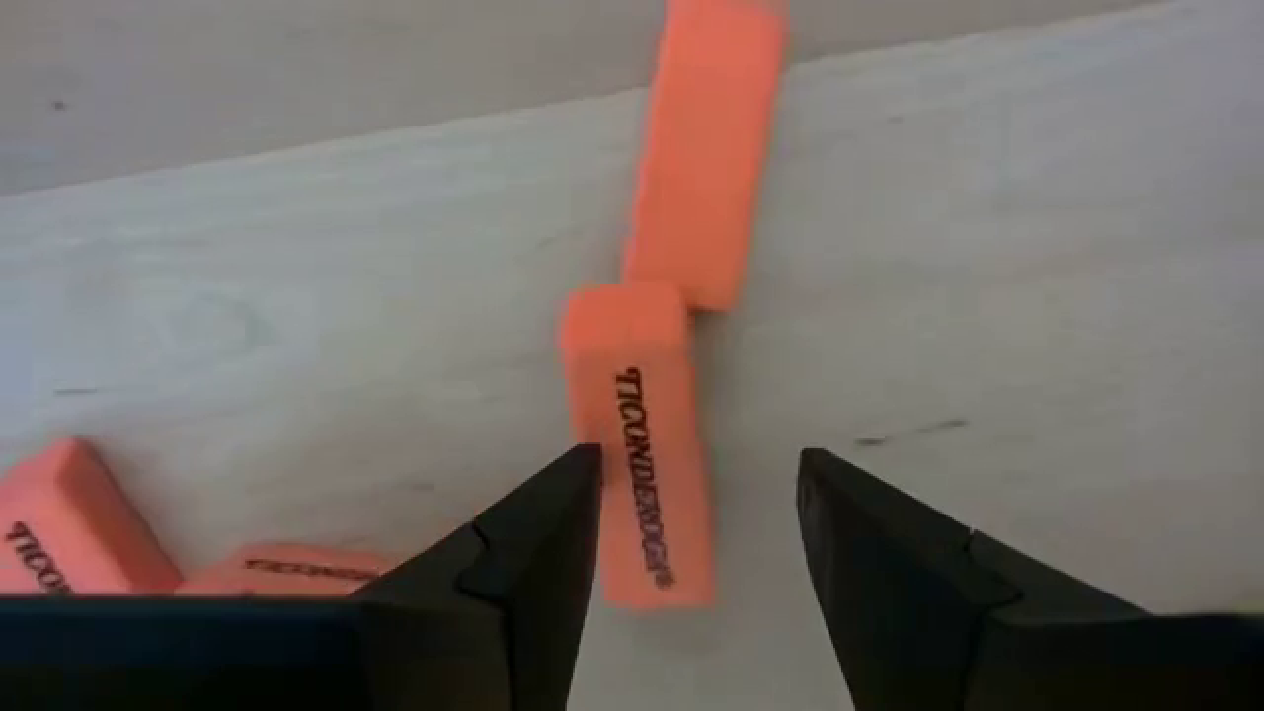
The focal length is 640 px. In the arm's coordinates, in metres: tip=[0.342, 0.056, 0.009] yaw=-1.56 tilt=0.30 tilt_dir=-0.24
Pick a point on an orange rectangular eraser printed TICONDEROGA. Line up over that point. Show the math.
Orange rectangular eraser printed TICONDEROGA: at (625, 322)
Spot straight below the gripper: (695, 470)
Error right in the picture ≈ -0.013 m
Error up in the picture ≈ 0.025 m
Picture right, in the arm's axes = (cos(yaw), sin(yaw)) = (cos(-1.56), sin(-1.56)) = (0.011, -1.000)
Picture up, in the arm's axes = (-sin(yaw), cos(yaw)) = (1.000, 0.011)
Move = error right × picture right + error up × picture up = -0.013 × (0.011, -1.000) + 0.025 × (1.000, 0.011) = (0.025, 0.013) m
New position = tip + move = (0.342, 0.056) + (0.025, 0.013) = (0.367, 0.069) m
Length of the move = √(0.025² + 0.013²) = 0.028 m
Already lined up (within 0.02 m)? 0.028 ≥ 0.02, so no
